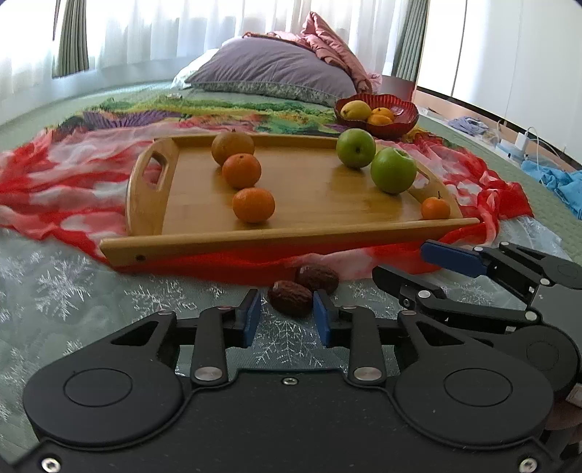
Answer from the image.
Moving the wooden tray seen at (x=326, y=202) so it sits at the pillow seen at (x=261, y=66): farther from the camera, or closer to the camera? farther
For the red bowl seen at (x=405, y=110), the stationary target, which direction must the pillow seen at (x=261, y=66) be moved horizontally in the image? right
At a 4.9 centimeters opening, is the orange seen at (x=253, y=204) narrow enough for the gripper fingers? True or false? true
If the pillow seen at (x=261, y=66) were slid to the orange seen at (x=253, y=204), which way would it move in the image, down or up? down
